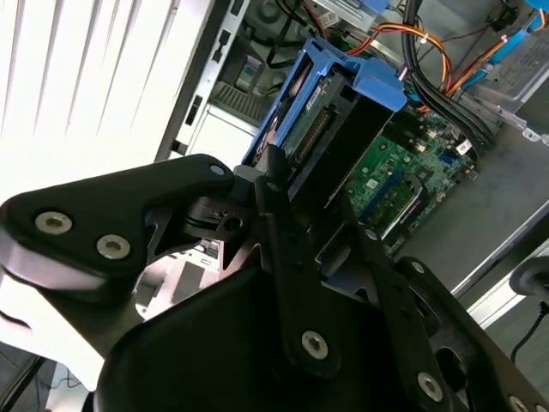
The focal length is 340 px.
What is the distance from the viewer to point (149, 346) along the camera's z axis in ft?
0.190

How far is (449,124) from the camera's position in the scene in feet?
1.397

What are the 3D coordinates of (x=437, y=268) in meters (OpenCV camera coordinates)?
(0.207, 0.081, 0.428)

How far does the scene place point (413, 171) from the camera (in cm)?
45.8

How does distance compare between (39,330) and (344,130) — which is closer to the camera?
(39,330)

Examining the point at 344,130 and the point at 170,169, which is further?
the point at 344,130

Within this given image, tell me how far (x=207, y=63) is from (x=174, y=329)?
9.29 inches

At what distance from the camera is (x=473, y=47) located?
15.52 inches

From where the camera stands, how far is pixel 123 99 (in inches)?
17.23

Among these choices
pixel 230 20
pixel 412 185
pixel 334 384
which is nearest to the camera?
pixel 334 384

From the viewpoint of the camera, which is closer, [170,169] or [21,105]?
[170,169]

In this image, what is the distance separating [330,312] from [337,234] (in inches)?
2.31

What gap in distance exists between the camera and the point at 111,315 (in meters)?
0.069

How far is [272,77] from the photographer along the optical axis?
410 mm

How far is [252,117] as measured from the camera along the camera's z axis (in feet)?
1.018

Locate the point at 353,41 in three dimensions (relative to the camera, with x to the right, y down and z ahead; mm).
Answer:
(86, -175, 363)

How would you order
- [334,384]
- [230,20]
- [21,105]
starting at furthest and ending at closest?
1. [21,105]
2. [230,20]
3. [334,384]

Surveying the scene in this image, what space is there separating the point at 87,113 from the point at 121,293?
0.458 m

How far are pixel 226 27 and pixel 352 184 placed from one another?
287 mm

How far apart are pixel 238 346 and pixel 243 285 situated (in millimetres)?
16

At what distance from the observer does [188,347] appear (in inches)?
2.39

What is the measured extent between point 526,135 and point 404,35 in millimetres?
139

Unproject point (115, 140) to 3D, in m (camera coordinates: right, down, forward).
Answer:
(-0.218, -0.088, 0.465)
